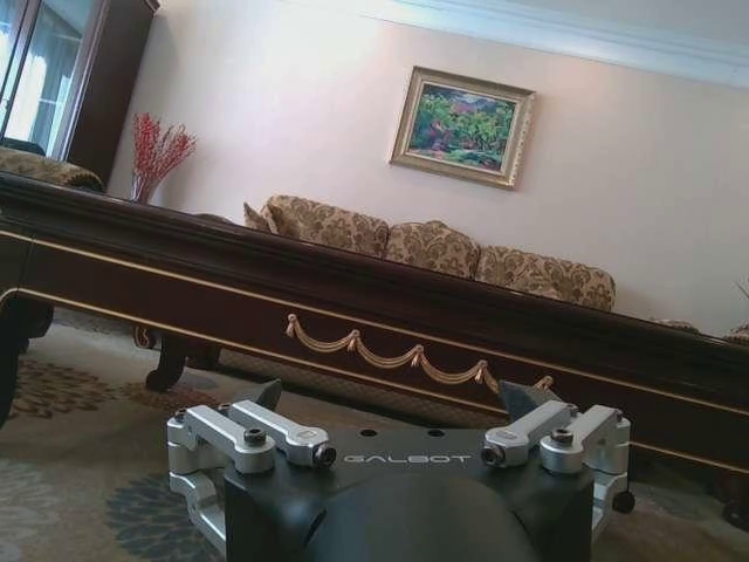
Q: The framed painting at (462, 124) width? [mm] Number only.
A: 800
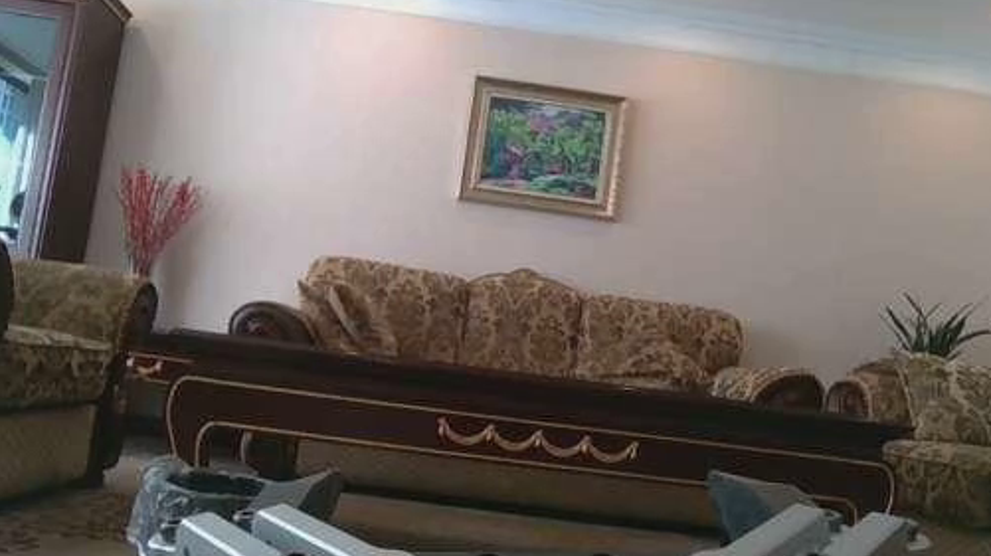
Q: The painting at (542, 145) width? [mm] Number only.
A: 776
